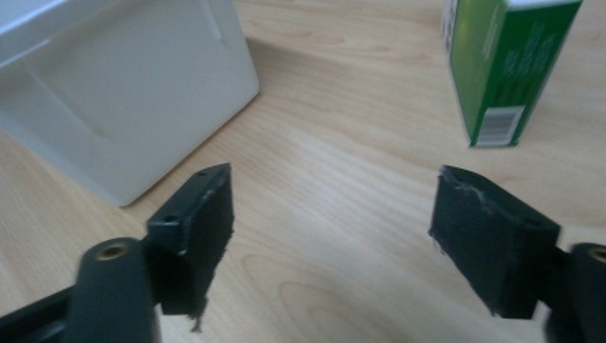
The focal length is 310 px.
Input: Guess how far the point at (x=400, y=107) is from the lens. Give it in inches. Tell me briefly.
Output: From the lens, the point at (x=400, y=107) is about 9.4 in away.
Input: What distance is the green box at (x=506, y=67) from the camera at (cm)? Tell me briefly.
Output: From the lens, the green box at (x=506, y=67) is about 15.4 cm away.
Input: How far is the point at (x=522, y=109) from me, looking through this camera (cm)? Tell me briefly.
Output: From where the picture was taken, the point at (x=522, y=109) is about 17.2 cm away.
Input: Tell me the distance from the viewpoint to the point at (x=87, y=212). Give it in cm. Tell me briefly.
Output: In this image, the depth of the point at (x=87, y=212) is roughly 23.5 cm.
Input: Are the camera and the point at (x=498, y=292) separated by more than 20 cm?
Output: No
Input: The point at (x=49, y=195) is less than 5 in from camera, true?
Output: No
